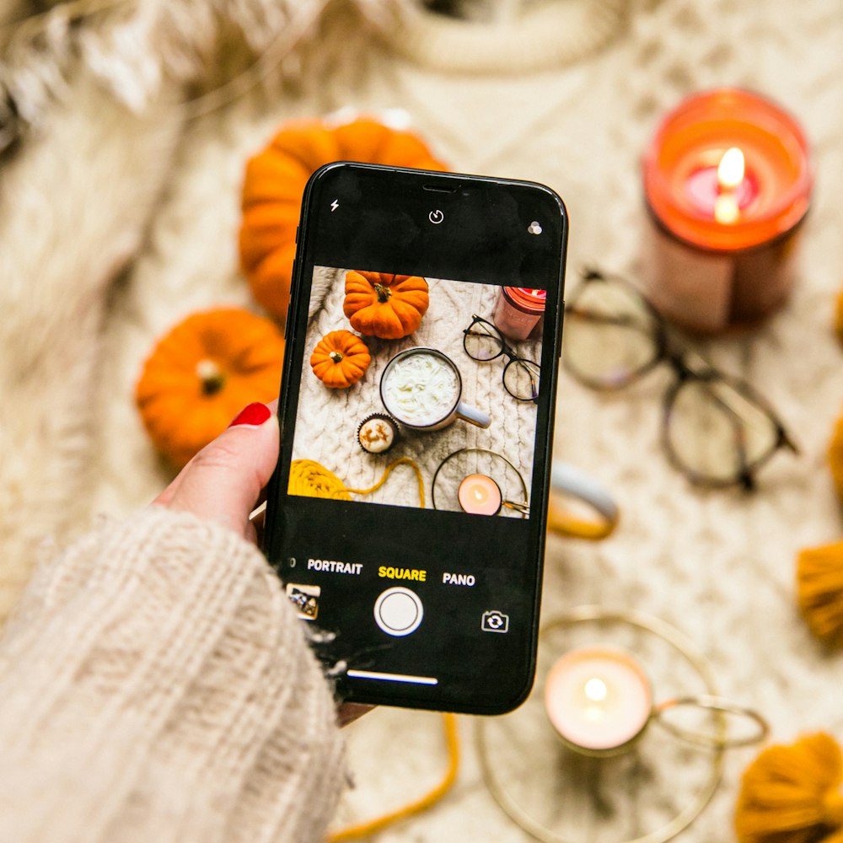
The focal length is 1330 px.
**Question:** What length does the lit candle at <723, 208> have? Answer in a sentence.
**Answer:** I make the lit candle at <723, 208> about 9.7 cm.

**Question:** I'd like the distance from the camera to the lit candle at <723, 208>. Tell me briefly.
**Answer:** Estimated at 51.9 cm.

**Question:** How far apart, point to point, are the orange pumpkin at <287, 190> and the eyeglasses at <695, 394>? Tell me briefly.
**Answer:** Around 18.7 cm, point to point.

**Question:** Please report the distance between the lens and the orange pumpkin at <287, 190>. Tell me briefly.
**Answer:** 53.6 cm, roughly.

